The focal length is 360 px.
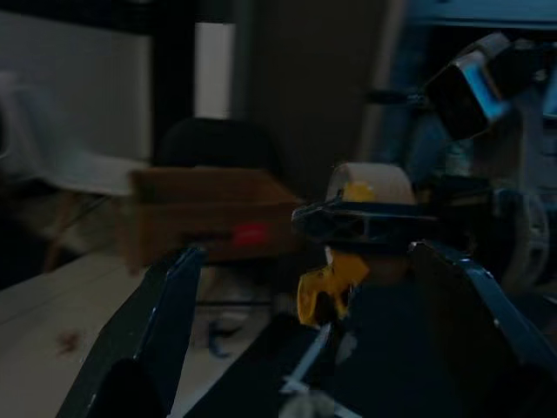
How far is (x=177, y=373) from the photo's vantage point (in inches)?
3.16

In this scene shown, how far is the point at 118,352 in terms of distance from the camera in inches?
2.62

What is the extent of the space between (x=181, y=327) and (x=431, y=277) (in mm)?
66

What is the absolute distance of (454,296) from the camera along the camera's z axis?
84mm

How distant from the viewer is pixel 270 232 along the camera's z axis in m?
0.97

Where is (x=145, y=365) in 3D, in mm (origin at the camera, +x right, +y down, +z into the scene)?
(-26, 31, 69)

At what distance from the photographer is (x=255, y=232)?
96.1 centimetres

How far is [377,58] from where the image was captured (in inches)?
39.36

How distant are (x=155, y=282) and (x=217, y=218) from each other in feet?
2.81

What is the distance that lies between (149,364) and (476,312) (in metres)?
0.07

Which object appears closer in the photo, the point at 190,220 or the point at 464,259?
the point at 464,259

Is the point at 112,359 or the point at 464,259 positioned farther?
the point at 464,259

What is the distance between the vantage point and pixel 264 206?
94.7 centimetres

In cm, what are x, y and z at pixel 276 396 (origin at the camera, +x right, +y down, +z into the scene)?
(-1.3, 52.8, 97.3)

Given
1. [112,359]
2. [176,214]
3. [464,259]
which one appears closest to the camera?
[112,359]

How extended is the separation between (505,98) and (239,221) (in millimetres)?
805

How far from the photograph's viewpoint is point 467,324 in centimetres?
7.8
